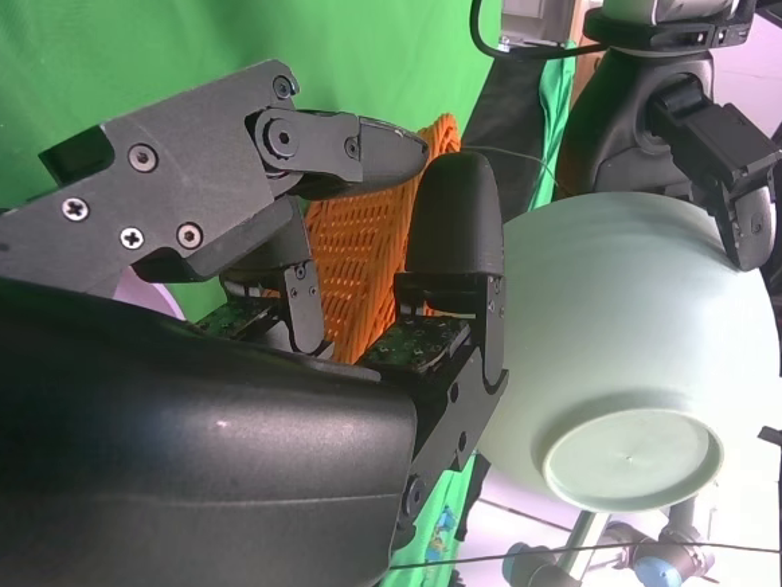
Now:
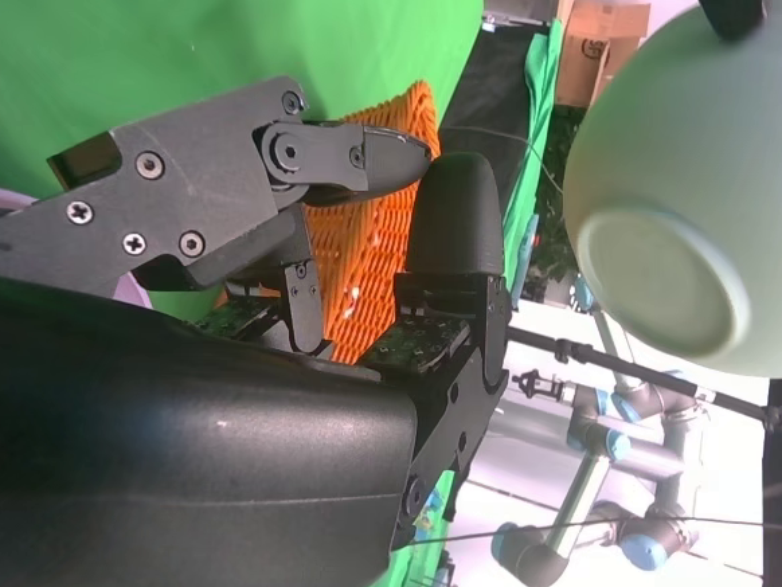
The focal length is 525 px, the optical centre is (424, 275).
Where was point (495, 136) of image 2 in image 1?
[509, 155]
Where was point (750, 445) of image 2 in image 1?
[766, 467]
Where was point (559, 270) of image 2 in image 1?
hidden
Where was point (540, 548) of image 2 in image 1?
[552, 570]
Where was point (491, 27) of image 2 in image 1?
[506, 48]
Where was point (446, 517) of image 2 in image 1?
[458, 537]
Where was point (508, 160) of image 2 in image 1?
[523, 180]
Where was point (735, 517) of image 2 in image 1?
[751, 543]
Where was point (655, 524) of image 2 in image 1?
[669, 548]
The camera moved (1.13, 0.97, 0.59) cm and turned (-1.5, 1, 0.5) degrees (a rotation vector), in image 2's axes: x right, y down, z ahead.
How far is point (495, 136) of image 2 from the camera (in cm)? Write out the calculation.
Same point in image 1: (509, 155)
Lens distortion: small
Corrected for the turn = (509, 155) rotated by (1.5, -1, -0.5) degrees = (499, 140)
Shift in x = 499 - 495 = 4 px, too small to triangulate
Depth ≈ 105.9 cm
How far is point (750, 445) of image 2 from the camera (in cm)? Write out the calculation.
Same point in image 1: (766, 467)
Lens distortion: small
Corrected for the turn = (766, 467) rotated by (1.5, -1, -0.5) degrees = (752, 447)
Shift in x = 752 - 750 = 2 px, too small to triangulate
Depth ≈ 157.5 cm
